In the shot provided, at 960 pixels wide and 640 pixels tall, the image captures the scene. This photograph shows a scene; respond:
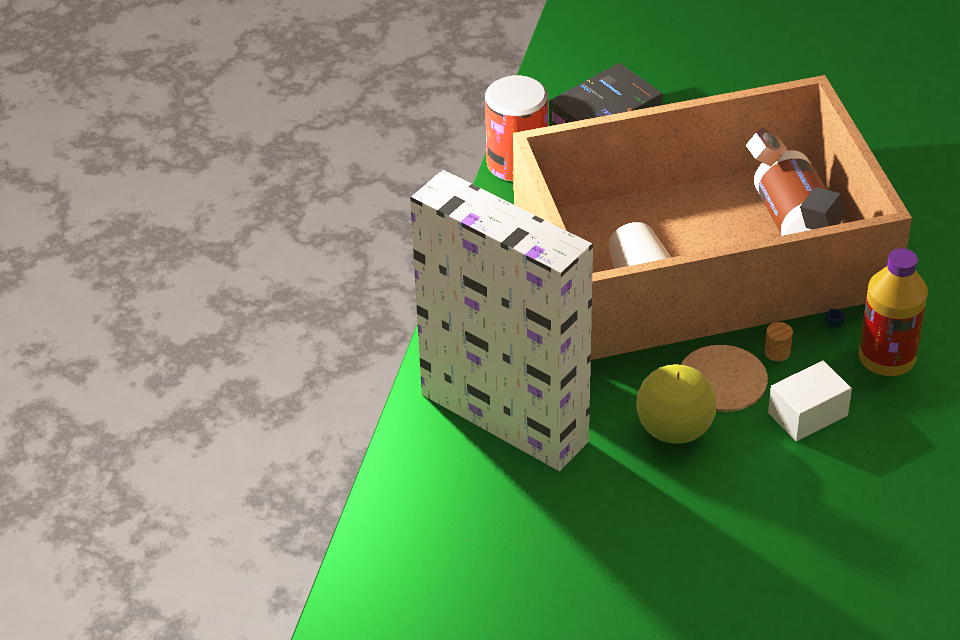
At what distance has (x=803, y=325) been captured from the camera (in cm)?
240.8

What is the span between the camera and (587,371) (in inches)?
86.98

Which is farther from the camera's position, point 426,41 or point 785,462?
point 426,41

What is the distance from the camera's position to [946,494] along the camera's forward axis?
87.77 inches

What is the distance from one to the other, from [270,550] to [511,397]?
1225 mm

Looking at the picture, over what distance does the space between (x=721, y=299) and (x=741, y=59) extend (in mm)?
499

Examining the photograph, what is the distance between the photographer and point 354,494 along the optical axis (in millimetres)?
2246

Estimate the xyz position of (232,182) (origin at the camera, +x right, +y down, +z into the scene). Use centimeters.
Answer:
(-45.9, -25.5, 399.8)

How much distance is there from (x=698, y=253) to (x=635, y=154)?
24.4 centimetres

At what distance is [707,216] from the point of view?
253.6cm

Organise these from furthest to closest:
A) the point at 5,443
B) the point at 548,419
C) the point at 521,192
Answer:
1. the point at 5,443
2. the point at 521,192
3. the point at 548,419

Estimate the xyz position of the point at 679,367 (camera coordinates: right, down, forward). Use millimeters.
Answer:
(209, 50, 2263)

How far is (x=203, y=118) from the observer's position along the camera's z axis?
13.558ft

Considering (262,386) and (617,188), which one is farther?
(262,386)

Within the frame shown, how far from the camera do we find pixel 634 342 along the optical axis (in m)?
2.38

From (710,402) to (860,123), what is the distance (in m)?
0.57

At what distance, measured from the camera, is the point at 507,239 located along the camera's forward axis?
6.875 feet
